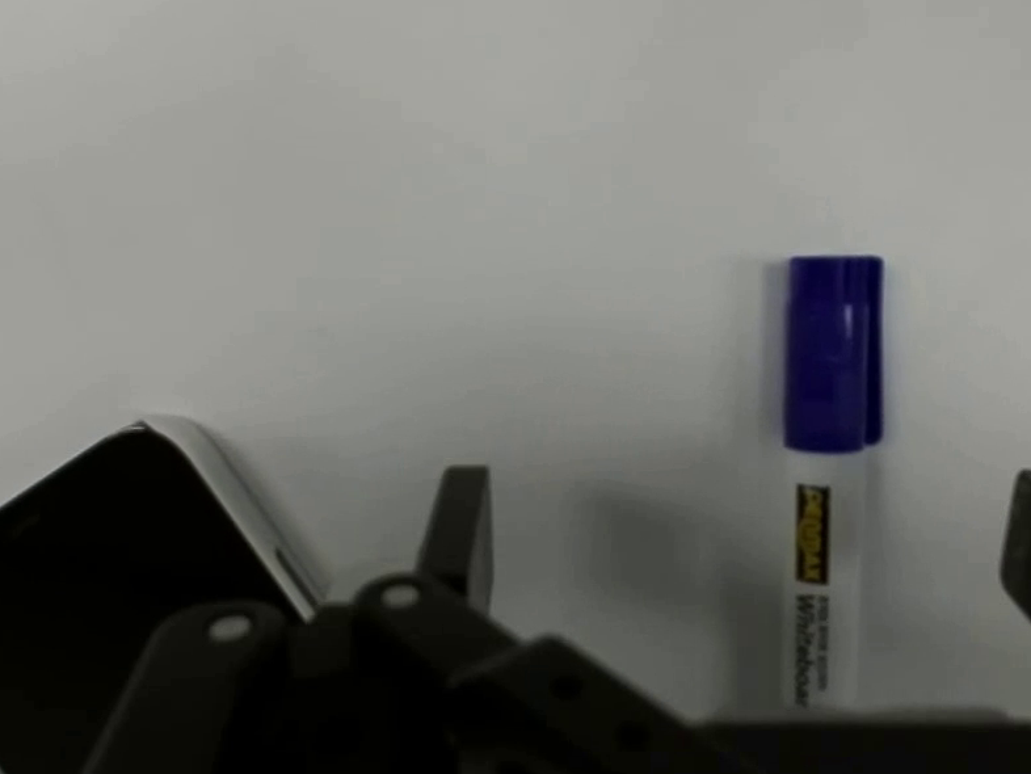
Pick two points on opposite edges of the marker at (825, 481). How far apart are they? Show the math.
Real span ≈ 1.5 cm
Opposite edges: (786, 481), (866, 482)
Span in pixels = √((866 − 786)² + (482 − 481)²) = 80 px
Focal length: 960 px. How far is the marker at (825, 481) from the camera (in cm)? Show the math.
Distance from the camera = focal length × real span / span in pixels = 960 × 1.5 / 80 = 18.0 cm
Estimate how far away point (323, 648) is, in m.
0.11
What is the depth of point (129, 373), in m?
0.19
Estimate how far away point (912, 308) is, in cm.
19.2
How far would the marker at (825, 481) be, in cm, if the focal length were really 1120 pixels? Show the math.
Distance from the camera = focal length × real span / span in pixels = 1120 × 1.5 / 80 = 21.0 cm
